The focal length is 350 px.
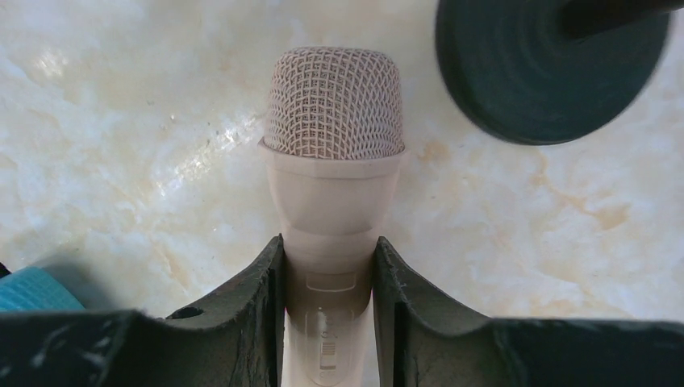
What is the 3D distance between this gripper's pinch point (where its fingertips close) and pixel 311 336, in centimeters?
3.9

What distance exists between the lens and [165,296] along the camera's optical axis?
18.2 centimetres

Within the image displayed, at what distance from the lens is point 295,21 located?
6.24 inches

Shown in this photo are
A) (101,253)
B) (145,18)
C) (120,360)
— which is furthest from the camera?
(101,253)

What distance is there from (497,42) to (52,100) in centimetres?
20.2

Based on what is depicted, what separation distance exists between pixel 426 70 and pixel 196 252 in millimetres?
147

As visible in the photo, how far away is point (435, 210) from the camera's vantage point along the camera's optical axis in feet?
0.607

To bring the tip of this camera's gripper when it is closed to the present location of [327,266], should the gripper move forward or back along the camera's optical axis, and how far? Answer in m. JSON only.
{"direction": "back", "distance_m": 0.033}

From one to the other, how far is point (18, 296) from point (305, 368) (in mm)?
125

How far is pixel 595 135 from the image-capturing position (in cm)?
18.4

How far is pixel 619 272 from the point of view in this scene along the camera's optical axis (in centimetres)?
20.4

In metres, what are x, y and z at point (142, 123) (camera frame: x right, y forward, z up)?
(-0.094, 0.162, 0.034)

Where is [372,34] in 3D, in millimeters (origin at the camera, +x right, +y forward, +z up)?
(14, 163, 76)

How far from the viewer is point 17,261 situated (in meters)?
0.171

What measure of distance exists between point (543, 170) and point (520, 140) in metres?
0.028

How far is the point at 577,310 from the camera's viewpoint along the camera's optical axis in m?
0.207

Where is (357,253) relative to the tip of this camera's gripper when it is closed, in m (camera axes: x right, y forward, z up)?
(0.009, -0.032, 0.001)

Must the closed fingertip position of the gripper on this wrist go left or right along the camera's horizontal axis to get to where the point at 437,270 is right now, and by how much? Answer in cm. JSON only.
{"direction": "right", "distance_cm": 5.7}

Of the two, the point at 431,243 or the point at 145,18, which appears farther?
the point at 431,243

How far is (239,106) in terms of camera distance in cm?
16.4

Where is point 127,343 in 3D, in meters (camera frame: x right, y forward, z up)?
(-0.020, 0.032, -0.014)

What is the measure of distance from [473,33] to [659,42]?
0.090 m

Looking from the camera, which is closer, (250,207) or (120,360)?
(120,360)

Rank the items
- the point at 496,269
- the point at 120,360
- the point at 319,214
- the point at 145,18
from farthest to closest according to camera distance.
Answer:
the point at 496,269
the point at 145,18
the point at 319,214
the point at 120,360

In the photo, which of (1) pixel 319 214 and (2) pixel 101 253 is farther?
(2) pixel 101 253

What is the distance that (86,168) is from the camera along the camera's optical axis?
164 mm

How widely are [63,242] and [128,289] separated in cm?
3.8
